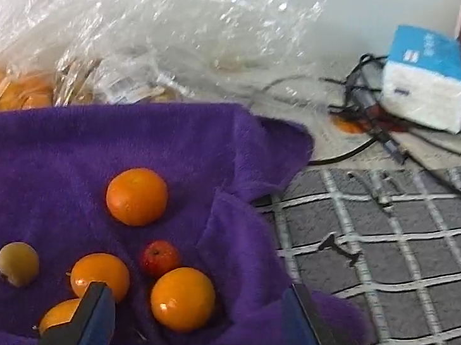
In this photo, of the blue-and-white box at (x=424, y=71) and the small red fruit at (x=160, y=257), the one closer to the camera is the small red fruit.
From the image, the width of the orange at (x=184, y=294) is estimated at 34 millimetres.
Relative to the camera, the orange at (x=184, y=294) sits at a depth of 195 millimetres.
